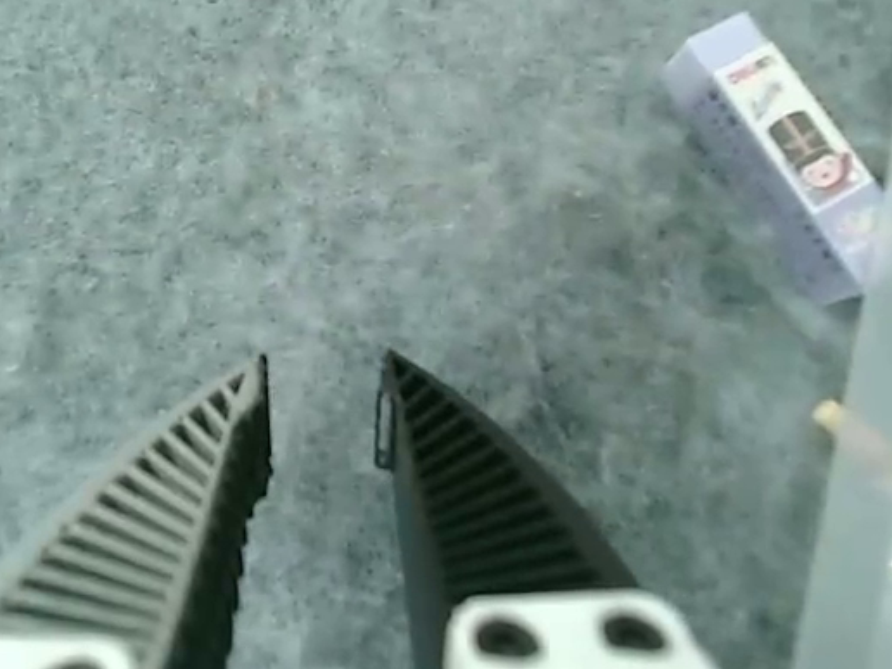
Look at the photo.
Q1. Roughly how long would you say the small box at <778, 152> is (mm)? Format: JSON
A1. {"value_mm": 61}

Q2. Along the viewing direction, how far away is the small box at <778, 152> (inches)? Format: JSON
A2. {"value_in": 6.3}

